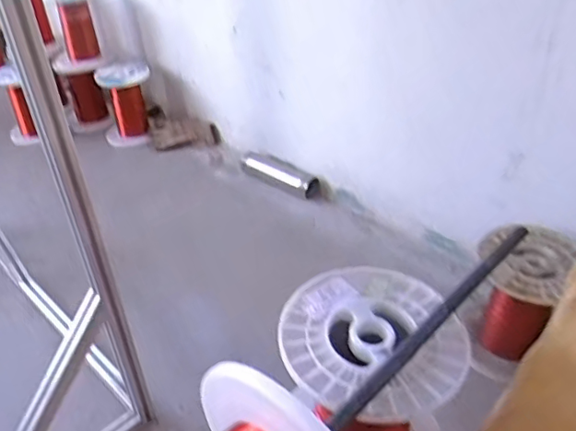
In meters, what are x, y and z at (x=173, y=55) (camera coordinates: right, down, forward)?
(-0.353, -0.492, 1.711)

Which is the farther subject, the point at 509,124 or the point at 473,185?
the point at 473,185

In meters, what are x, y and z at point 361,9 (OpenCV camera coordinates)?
(0.154, -0.435, 1.201)

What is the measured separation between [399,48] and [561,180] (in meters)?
0.408

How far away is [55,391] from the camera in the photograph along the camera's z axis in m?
0.790

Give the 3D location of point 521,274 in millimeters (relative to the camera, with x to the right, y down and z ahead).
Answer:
(398, 102, 980)

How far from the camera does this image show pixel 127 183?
66.70 inches

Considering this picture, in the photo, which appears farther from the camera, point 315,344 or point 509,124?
point 509,124

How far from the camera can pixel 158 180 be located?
66.00 inches

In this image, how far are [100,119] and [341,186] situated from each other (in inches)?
34.53

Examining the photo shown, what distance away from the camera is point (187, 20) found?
62.93 inches

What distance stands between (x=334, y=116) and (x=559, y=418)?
3.052 ft

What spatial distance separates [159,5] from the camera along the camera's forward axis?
165.3cm

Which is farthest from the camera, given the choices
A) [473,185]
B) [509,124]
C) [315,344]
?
[473,185]

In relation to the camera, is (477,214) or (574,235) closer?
(574,235)

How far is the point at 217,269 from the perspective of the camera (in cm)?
137.4

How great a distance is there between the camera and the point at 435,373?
1.880 feet

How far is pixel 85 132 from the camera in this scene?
179.5 centimetres

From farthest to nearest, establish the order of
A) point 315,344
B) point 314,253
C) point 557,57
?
point 314,253 → point 557,57 → point 315,344

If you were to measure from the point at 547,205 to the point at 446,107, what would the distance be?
27.0 cm

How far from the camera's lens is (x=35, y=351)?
3.695 feet

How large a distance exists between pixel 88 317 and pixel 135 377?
0.563 feet

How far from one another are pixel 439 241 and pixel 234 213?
1.698ft
